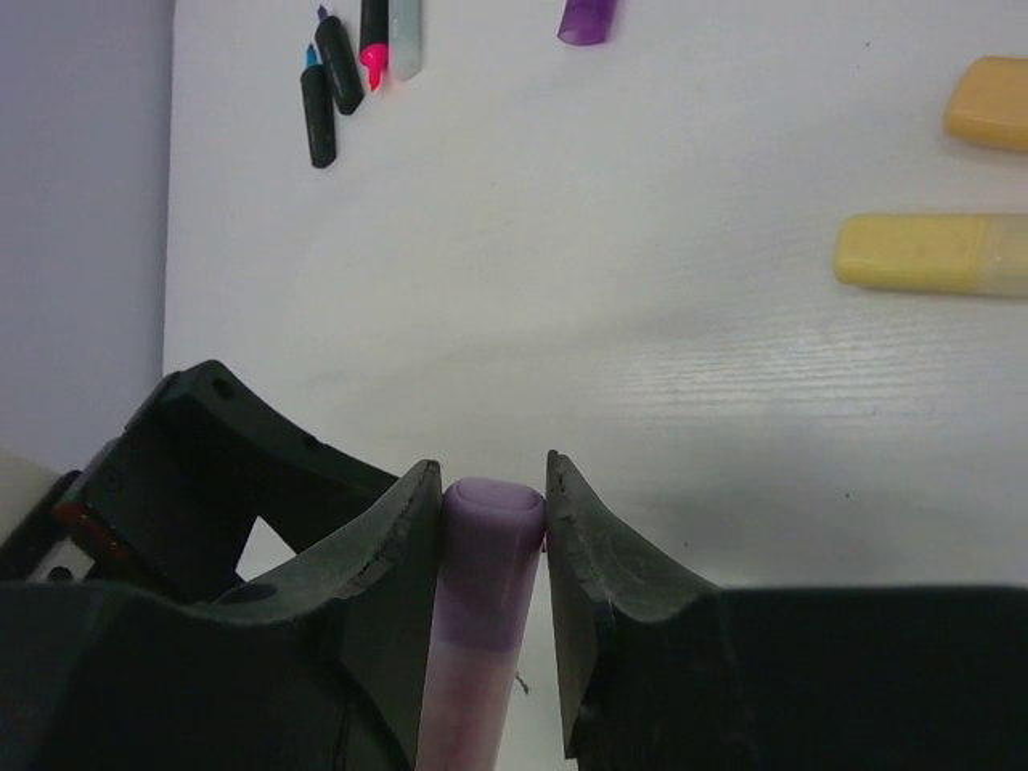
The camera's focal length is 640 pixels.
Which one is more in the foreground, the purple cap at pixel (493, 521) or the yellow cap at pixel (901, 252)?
Should be the purple cap.
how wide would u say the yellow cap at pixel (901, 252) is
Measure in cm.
I'd estimate 2.3 centimetres.
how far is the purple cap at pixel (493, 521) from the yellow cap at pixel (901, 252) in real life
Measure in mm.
Approximately 157 millimetres.
